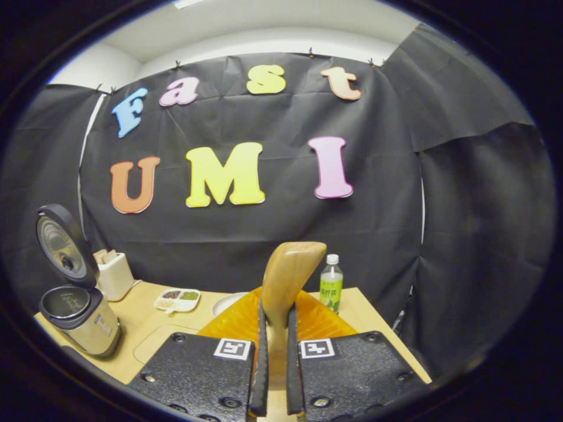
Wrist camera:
I need the actual distance from the spot at pixel (x=197, y=123) to the spot at pixel (x=113, y=220), not the on-screen one. I need it in millimeters. Number only. 683
How far would I have to move to get from the spot at pixel (x=263, y=125) to the spot at pixel (x=371, y=189) in a straight line (millimeters)? Number only. 565
Depth of the spot at pixel (x=113, y=220) from the viewer (millimeters)? Number only. 645
